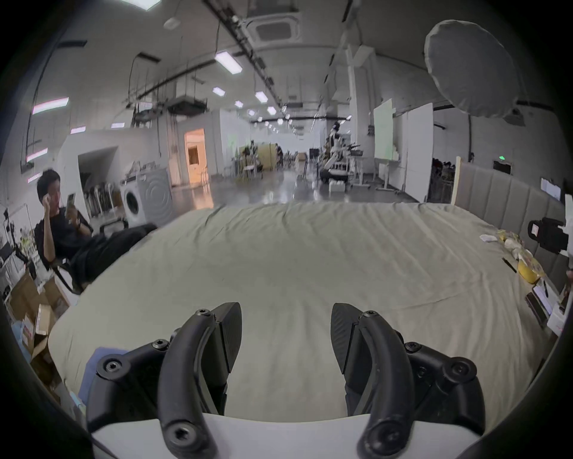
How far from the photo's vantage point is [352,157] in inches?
145.64

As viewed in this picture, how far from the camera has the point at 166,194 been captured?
6.705 feet

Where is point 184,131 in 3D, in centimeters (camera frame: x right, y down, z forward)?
(-437.9, -426.1, 565.9)

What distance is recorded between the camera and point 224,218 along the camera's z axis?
2.645 feet

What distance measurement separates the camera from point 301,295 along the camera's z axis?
13.60 inches

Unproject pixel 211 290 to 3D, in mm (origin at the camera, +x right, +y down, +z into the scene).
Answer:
(-179, 143, 363)

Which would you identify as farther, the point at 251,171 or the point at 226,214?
the point at 251,171

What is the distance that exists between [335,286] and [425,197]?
291.2 cm

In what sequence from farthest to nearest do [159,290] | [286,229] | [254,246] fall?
[286,229] → [254,246] → [159,290]

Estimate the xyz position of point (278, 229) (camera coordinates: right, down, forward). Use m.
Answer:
(-0.032, -0.003, 0.653)

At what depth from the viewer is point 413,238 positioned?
0.522 metres

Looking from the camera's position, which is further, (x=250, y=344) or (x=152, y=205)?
(x=152, y=205)

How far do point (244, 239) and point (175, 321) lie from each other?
1.210 ft

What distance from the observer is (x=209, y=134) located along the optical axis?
5.792 m

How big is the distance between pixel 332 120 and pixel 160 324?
7.788 m

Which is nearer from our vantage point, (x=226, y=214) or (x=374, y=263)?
(x=374, y=263)

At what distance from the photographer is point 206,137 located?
584.8cm

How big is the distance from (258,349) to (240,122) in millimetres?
8228

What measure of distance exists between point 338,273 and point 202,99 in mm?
8220

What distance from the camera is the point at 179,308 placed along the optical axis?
304 mm

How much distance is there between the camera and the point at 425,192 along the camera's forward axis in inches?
84.89

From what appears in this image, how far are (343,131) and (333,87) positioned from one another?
2021 millimetres

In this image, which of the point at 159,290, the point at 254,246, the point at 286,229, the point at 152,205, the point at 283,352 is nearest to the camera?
the point at 283,352
